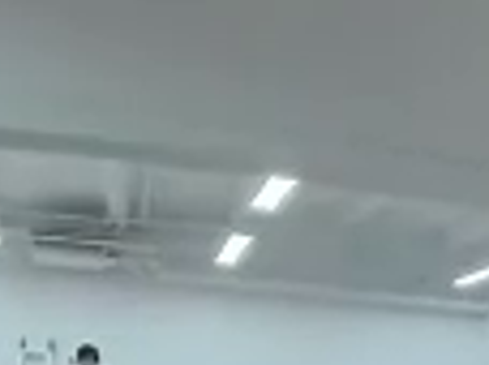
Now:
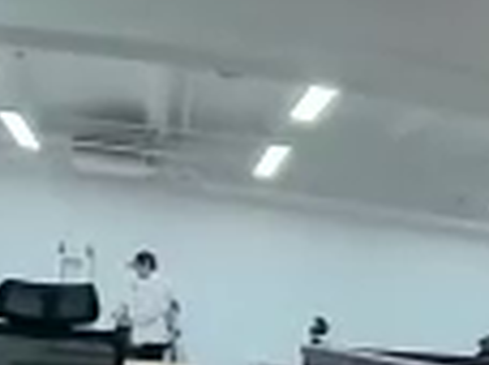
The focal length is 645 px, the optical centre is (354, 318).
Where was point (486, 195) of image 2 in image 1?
[447, 273]
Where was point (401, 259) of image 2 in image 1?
[366, 342]
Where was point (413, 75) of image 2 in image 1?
[370, 158]
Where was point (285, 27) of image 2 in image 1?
[241, 114]
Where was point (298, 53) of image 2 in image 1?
[257, 143]
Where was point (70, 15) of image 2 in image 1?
[34, 113]
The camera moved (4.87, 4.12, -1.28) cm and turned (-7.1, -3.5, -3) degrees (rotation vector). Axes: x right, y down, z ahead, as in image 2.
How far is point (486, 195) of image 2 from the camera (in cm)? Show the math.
Same point in image 1: (447, 273)
Lens distortion: small
Without the rotation = (447, 273) rotated by (7.1, 3.5, 3) degrees = (494, 197)
Parallax in x = 494 − 486 = 8 px, too small to triangulate
Depth by eye ≈ 501.2 cm
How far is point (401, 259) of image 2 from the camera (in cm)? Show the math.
Same point in image 1: (366, 342)
Lens distortion: small
Without the rotation = (366, 342) rotated by (7.1, 3.5, 3) degrees = (406, 264)
Parallax in x = 406 − 401 = 5 px, too small to triangulate
Depth by eye ≈ 544.3 cm
